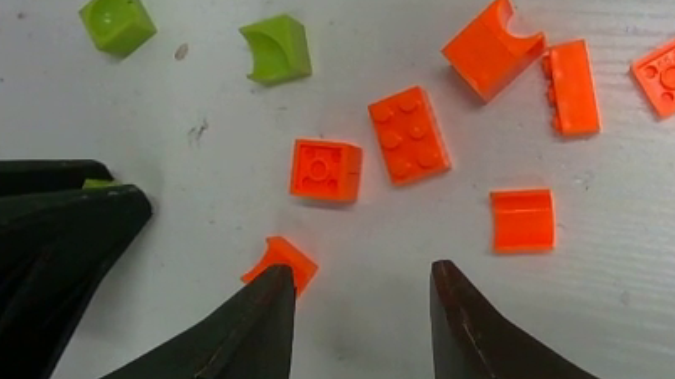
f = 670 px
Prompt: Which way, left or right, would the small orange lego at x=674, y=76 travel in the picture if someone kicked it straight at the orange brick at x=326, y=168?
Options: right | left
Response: left

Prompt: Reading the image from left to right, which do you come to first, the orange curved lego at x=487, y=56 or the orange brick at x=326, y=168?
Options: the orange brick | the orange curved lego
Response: the orange brick

